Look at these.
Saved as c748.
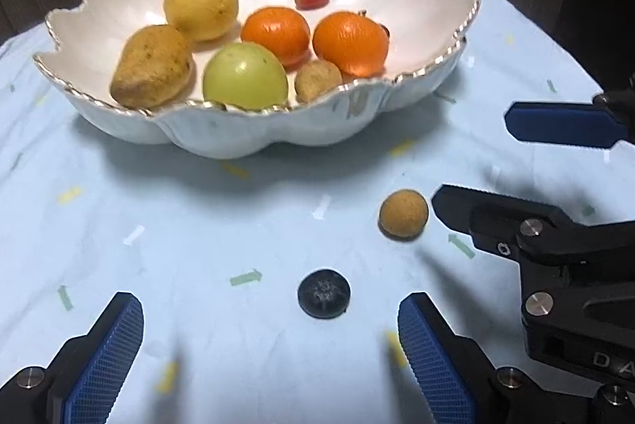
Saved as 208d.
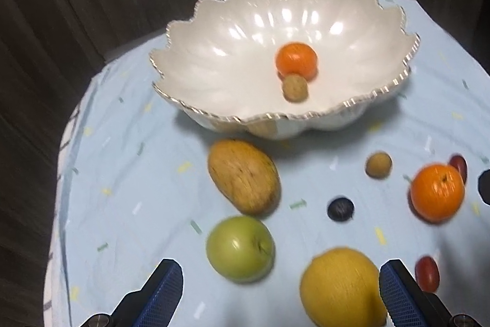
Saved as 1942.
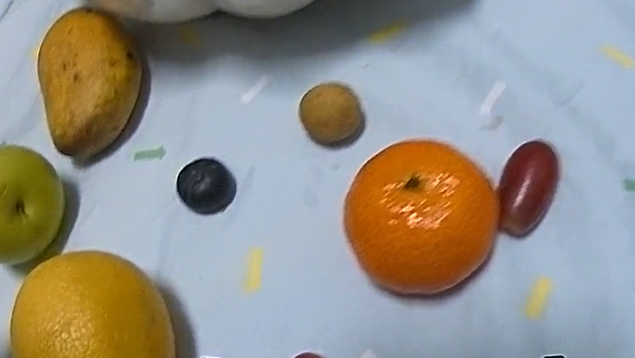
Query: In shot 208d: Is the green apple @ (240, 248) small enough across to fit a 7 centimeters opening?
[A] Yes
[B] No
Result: A
